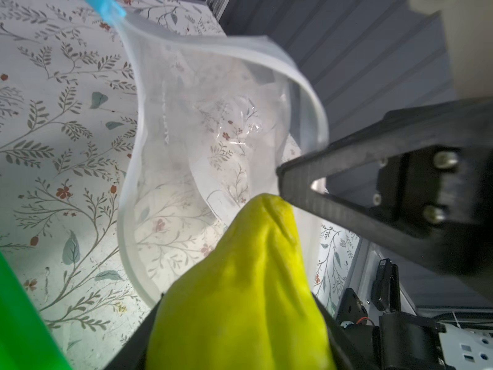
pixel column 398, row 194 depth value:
10.9 cm
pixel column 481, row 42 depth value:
9.4 cm
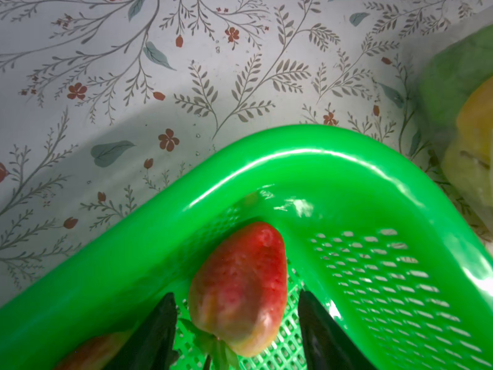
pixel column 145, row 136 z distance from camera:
16.5 cm
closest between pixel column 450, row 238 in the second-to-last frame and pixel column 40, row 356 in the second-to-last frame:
pixel column 450, row 238 in the second-to-last frame
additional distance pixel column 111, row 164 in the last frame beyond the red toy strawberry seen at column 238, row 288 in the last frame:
4.5 cm
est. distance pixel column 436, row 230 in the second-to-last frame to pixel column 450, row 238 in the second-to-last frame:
0.5 cm
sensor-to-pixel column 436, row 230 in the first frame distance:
9.1 cm
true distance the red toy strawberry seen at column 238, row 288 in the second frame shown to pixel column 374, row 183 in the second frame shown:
8.2 cm
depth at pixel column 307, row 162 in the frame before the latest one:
9.6 cm
